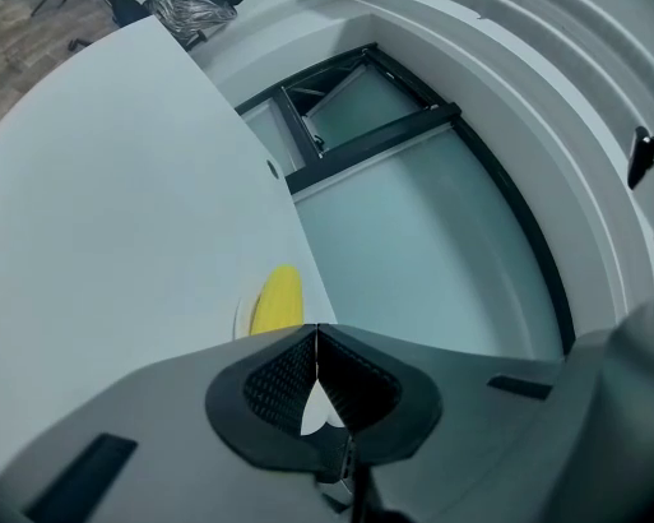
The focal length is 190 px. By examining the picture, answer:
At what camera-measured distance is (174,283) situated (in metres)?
0.127

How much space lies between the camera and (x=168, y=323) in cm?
11.2

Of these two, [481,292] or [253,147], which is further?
[481,292]

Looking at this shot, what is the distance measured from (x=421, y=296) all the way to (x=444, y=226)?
339 millimetres

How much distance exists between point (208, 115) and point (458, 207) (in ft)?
3.303

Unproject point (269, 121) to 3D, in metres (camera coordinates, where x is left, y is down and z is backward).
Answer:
(0.406, -0.985, -1.114)

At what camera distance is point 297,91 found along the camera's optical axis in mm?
1101

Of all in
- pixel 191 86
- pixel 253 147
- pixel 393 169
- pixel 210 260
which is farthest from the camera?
pixel 393 169

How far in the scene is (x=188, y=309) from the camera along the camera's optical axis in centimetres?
13.3

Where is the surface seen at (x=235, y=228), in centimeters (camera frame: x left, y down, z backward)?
(12.2, -4.1, -23.7)

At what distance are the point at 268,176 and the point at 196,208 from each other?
31.2 cm

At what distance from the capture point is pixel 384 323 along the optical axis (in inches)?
33.47

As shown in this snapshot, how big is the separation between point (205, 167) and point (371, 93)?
139.8 cm

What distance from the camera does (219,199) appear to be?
22.4 centimetres

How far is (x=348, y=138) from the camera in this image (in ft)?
3.728

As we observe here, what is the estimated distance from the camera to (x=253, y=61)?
81.5cm

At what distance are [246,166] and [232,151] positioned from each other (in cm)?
4.4

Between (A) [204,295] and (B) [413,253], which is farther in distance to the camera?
(B) [413,253]

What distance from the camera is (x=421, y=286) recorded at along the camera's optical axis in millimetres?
823

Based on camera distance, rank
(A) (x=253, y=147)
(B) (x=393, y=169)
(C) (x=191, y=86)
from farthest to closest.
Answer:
(B) (x=393, y=169)
(A) (x=253, y=147)
(C) (x=191, y=86)

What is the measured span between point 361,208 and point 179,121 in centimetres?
82.6

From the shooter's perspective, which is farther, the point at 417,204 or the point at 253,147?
the point at 417,204

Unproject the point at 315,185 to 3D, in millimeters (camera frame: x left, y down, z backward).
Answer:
(59, -396, -950)
